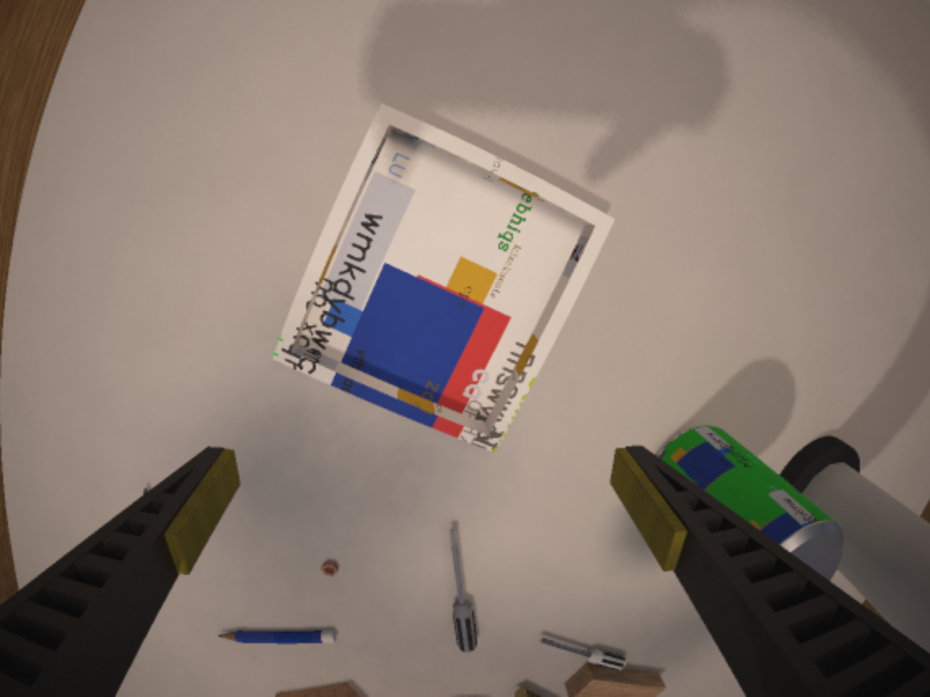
The lateral and vertical move bringing the gripper in line with the nut is 6.5 cm to the left and 17.7 cm down.
Centering the tool tip on the screwdriver seen at (461, 606) calls for a sideways translation of 2.1 cm to the right.
The block seen at (613, 683) sits 36.8 cm from the gripper's fingertips.
